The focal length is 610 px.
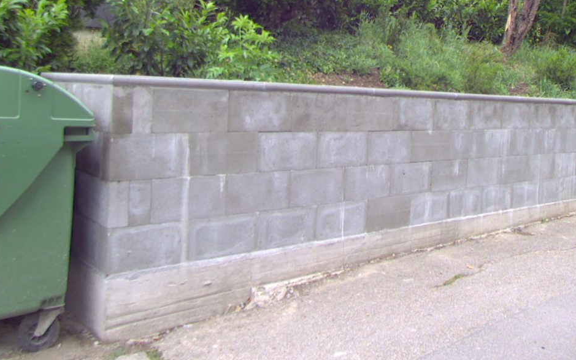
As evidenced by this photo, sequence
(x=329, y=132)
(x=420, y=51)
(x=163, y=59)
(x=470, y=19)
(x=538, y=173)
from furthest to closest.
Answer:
(x=470, y=19) → (x=420, y=51) → (x=538, y=173) → (x=163, y=59) → (x=329, y=132)

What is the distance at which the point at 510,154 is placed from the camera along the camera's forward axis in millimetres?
5696

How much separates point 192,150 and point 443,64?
15.4 feet

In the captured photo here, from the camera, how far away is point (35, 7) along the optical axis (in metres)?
4.59

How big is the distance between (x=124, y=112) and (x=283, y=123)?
111cm

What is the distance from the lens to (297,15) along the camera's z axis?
8.56 metres

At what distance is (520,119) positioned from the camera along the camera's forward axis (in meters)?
5.75

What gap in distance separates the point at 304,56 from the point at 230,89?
123 inches

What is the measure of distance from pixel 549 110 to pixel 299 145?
3.26 metres

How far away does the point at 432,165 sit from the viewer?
5062mm

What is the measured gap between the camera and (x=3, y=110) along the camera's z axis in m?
2.95

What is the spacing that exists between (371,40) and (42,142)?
17.5 feet

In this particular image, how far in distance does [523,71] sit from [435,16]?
1735 millimetres

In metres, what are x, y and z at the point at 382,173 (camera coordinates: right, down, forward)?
(0.73, -0.05, 4.66)

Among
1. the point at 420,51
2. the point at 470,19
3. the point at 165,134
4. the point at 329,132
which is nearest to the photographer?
the point at 165,134

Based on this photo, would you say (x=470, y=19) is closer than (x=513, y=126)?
No

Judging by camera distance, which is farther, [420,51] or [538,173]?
[420,51]

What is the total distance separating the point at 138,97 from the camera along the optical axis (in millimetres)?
3435

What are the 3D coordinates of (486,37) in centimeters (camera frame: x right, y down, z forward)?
(376, -257, 1105)

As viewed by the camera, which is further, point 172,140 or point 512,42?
point 512,42

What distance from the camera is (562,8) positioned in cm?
1165

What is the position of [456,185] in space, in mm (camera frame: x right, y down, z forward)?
(1481, 45, 5272)

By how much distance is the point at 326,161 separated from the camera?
4.33 meters
